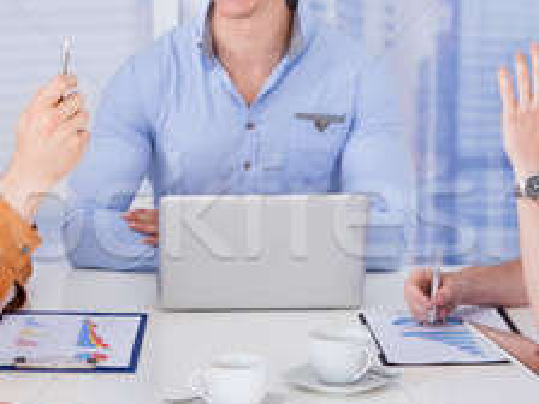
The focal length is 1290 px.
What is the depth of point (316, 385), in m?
1.471
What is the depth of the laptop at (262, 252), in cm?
178.1
